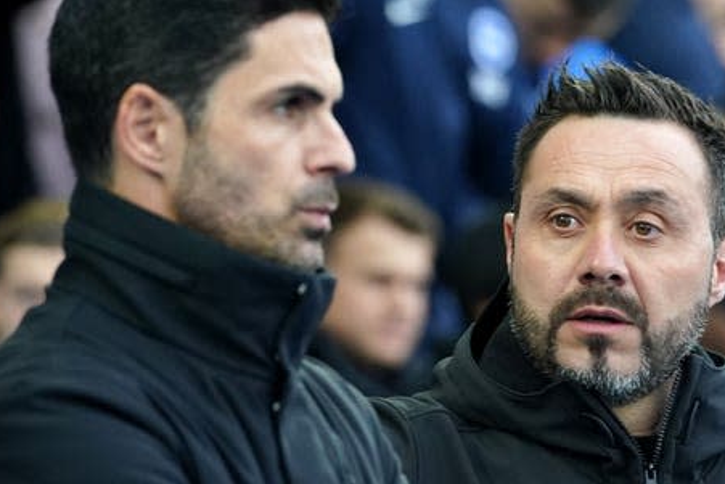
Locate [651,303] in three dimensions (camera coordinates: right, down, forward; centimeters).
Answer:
(45, 10, 664)

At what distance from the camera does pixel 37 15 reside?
13.6 meters

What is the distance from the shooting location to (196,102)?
19.4ft

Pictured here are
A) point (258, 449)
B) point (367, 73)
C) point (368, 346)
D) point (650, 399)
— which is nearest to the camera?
point (258, 449)

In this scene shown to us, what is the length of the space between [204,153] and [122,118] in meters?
0.12

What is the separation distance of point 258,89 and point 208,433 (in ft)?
2.01

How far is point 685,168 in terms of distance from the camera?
683 centimetres

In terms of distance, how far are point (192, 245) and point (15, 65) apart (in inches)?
319

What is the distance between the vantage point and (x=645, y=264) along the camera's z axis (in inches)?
262

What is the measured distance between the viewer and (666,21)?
47.0 feet

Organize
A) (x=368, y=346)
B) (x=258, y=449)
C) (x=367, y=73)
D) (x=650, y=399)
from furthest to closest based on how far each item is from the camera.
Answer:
(x=367, y=73) > (x=368, y=346) > (x=650, y=399) > (x=258, y=449)

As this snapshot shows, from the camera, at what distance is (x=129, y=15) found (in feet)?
19.4

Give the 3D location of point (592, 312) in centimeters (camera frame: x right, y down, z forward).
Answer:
(36, 11, 659)

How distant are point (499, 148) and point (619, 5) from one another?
3.65 ft

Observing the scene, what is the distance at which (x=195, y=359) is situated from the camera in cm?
569

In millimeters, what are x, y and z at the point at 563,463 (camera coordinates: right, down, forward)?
(318, 352, 6700)

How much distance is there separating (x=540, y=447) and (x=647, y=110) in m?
0.60

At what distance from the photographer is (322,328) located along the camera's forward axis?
11050mm

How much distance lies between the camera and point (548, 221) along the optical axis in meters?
6.75

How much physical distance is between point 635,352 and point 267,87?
947mm

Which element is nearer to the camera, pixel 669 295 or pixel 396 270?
pixel 669 295

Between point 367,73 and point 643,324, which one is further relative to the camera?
point 367,73
